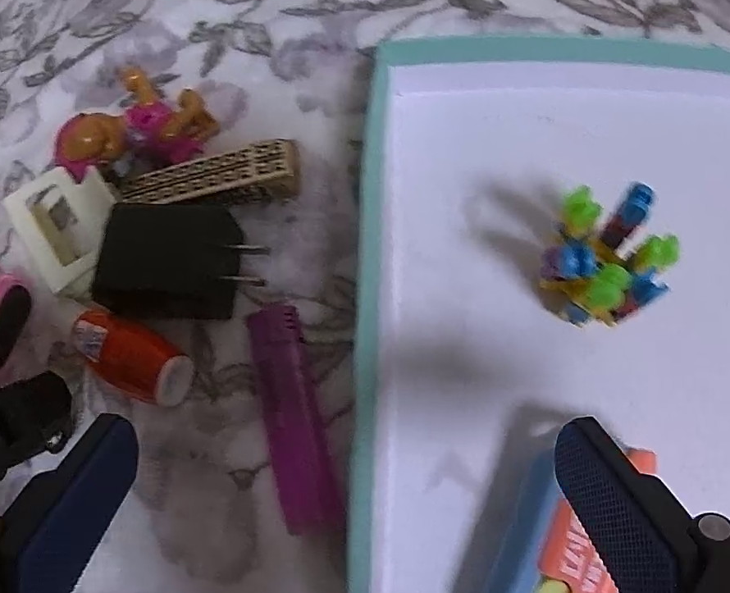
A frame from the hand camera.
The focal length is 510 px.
> How much distance separates the camera from the point at 176,464?
roughly 17.5 centimetres
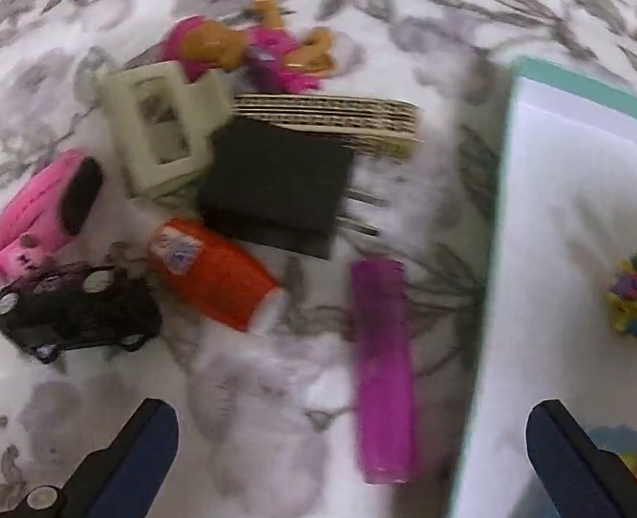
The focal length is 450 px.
> How much distance separates the camera from the point at 18,164?
roughly 19.8 centimetres
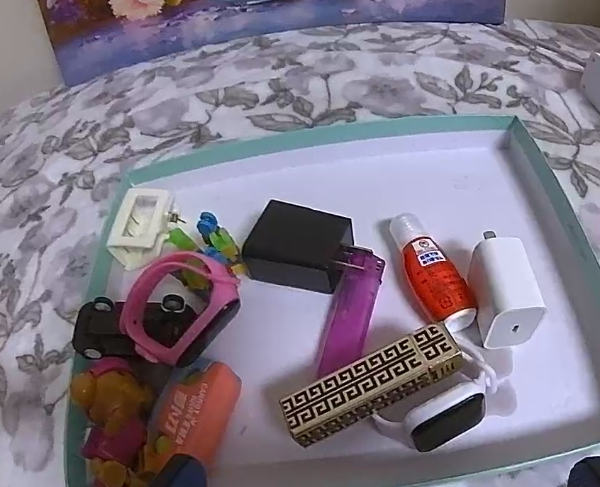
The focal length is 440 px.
> How much distance separates the camera from the point at 286,96?
roughly 39.1 centimetres
